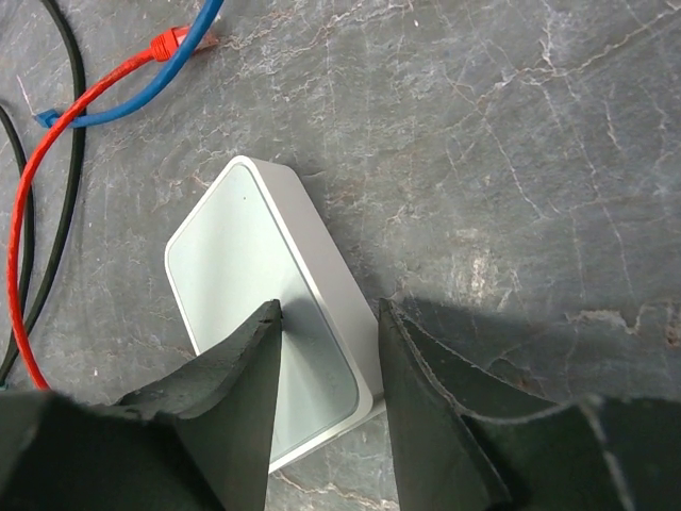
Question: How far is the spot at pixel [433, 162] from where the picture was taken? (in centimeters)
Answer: 14.4

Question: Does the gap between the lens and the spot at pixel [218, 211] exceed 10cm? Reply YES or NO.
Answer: YES.

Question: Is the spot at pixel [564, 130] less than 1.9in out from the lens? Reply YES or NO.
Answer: NO.

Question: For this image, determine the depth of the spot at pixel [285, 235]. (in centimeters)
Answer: 15.4

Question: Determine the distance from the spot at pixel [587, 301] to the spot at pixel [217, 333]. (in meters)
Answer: 0.126

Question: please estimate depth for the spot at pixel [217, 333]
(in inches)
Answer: 6.9

